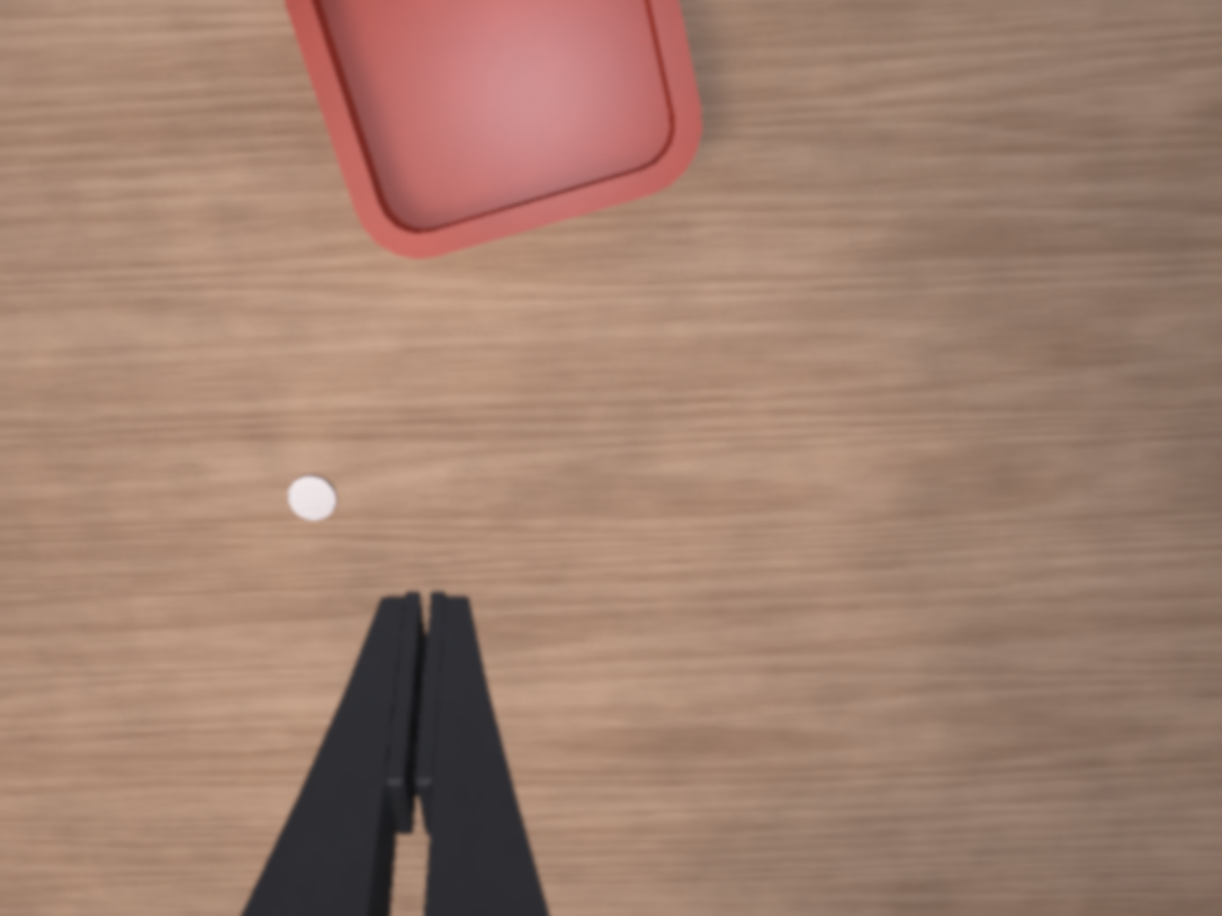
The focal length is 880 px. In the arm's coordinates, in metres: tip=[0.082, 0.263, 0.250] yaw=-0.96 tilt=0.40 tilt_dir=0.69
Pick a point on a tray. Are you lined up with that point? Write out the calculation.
Tray: pixel (493, 55)
Where the gripper would land: (507, 273)
Gap right in the image ≈ -0.003 m
Gap up in the image ≈ 0.068 m
Image right, in the arm's axes = (cos(yaw), sin(yaw)) = (cos(-0.96), sin(-0.96)) = (0.574, -0.819)
Image up, in the arm's axes = (-sin(yaw), cos(yaw)) = (0.819, 0.574)
Move = gap right × image right + gap up × image up = -0.003 × (0.574, -0.819) + 0.068 × (0.819, 0.574) = (0.054, 0.041) m
Goal = tip + move = (0.082, 0.263) + (0.054, 0.041) = (0.136, 0.304) m
Length of the move = √(0.054² + 0.041²) = 0.068 m
Lined up (within 0.02 m)? 0.068 ≥ 0.02, so no
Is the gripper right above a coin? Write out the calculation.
Coin: pixel (311, 496)
Where the gripper would land: (507, 273)
Gap right in the image ≈ -0.074 m
Gap up in the image ≈ -0.083 m
Image right, in the arm's axes = (cos(yaw), sin(yaw)) = (cos(-0.96), sin(-0.96)) = (0.574, -0.819)
Image up, in the arm's axes = (-sin(yaw), cos(yaw)) = (0.819, 0.574)
Move = gap right × image right + gap up × image up = -0.074 × (0.574, -0.819) + (-0.083) × (0.819, 0.574) = (-0.110, 0.013) m
Goal = tip + move = (0.082, 0.263) + (-0.110, 0.013) = (-0.028, 0.276) m
Length of the move = √((-0.110)² + 0.013²) = 0.111 m
Lined up (within 0.02 m)? 0.111 ≥ 0.02, so no
